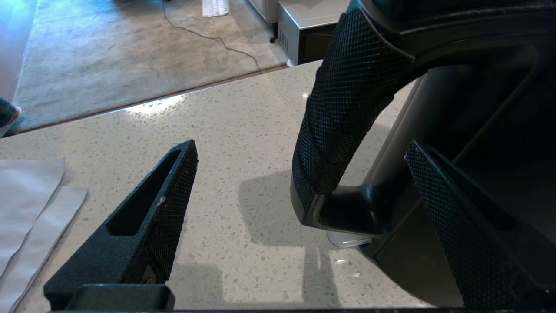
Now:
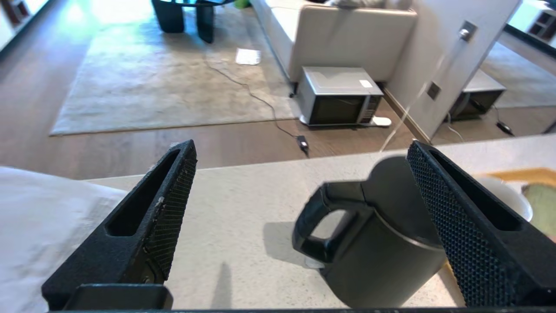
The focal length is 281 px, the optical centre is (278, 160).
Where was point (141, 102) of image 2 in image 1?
[103, 79]
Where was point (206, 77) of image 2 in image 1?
[172, 38]
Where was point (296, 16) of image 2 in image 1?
out of view
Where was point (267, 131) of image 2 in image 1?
hidden
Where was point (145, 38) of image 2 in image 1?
[94, 8]
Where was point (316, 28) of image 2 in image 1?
out of view
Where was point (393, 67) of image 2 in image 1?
out of view
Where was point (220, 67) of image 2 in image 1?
[187, 24]
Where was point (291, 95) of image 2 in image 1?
[272, 40]
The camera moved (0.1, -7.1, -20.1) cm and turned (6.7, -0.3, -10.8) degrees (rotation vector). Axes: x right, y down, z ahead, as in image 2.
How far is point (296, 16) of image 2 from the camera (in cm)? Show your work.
In image 1: out of view, so can't triangulate
Depth ≈ 211.2 cm
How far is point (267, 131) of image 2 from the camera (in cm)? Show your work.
In image 1: hidden, so can't triangulate
Depth ≈ 180.7 cm
